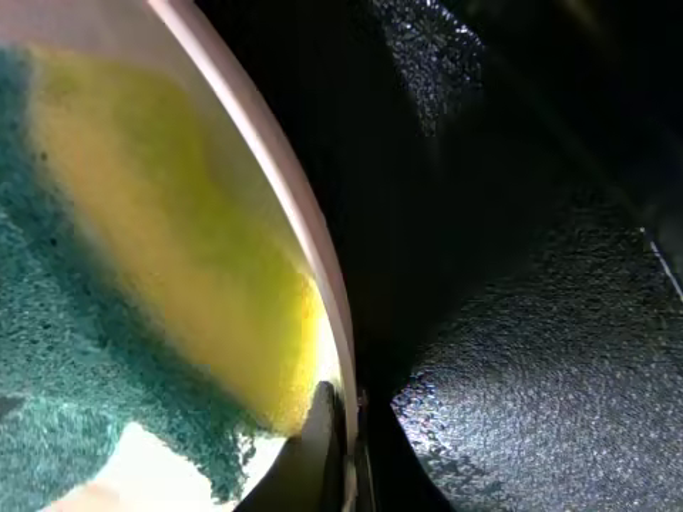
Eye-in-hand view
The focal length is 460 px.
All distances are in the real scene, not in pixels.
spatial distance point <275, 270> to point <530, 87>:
5.3 cm
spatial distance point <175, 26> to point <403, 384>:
7.8 cm
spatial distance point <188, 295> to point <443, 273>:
4.5 cm
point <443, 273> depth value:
8.1 cm
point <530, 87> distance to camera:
6.3 cm
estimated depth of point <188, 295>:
8.3 cm
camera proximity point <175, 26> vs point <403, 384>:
Point <175, 26>
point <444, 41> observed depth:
6.3 cm
